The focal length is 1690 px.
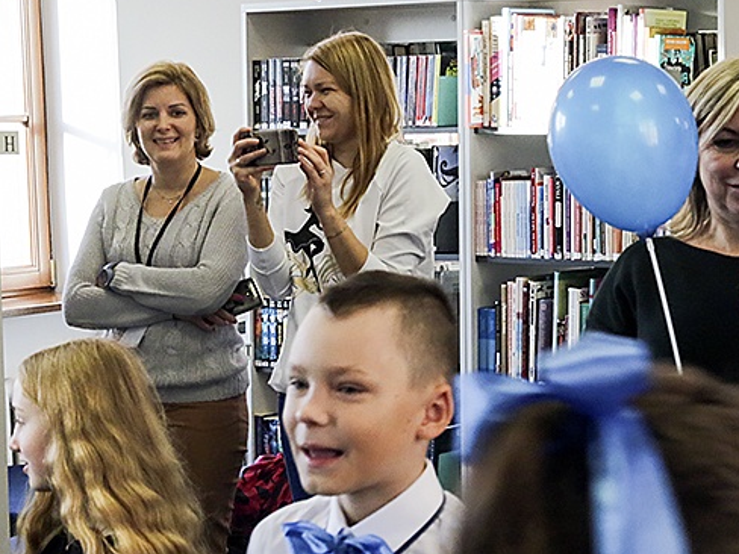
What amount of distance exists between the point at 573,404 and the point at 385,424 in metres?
1.11

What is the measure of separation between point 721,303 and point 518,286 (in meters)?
2.90

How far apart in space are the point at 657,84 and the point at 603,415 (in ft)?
6.65

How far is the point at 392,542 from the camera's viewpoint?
6.02 feet

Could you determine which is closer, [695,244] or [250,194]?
[695,244]

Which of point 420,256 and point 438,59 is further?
point 438,59

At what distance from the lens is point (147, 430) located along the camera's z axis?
2.70 meters

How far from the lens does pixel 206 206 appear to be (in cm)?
407

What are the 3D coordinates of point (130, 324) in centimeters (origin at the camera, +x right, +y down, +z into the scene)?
(-58, 12, 407)

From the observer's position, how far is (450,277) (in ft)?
17.9

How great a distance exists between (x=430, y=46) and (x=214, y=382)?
1856 millimetres

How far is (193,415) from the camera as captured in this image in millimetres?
4053

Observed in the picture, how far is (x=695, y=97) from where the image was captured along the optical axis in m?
2.63

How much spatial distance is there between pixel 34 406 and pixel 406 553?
1019mm

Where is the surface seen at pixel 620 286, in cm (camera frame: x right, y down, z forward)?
(36, 1, 242)

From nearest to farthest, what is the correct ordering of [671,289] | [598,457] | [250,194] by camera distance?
[598,457]
[671,289]
[250,194]

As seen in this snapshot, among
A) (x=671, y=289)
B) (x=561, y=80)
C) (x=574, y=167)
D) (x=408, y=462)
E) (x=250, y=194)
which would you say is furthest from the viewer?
(x=561, y=80)

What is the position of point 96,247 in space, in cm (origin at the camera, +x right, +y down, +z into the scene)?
(-67, -7, 413)

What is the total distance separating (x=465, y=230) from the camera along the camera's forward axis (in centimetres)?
529

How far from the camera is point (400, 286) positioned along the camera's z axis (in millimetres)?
1949

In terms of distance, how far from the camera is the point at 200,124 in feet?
13.7

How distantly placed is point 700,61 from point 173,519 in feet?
9.26

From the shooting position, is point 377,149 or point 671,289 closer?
point 671,289
